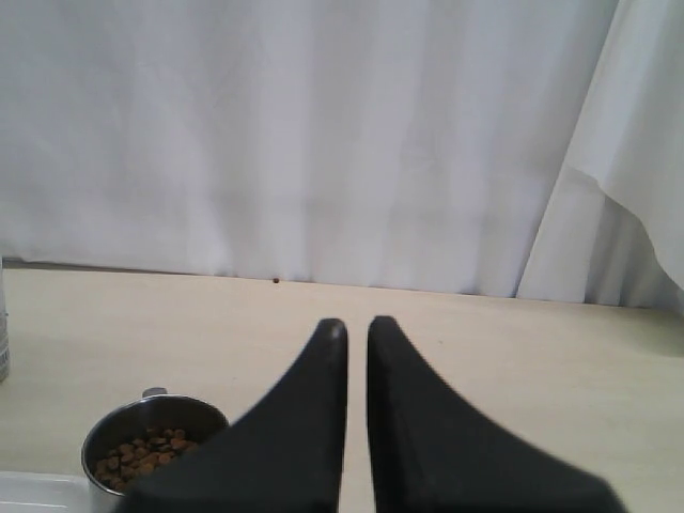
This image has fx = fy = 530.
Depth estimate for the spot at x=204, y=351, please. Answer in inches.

approx. 22 in

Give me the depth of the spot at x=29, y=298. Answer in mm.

approx. 598 mm

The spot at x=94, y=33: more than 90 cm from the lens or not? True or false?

false

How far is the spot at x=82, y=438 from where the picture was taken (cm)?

approx. 42 cm

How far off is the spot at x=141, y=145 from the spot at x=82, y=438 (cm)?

approx. 36 cm

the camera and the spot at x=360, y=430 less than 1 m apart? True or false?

true

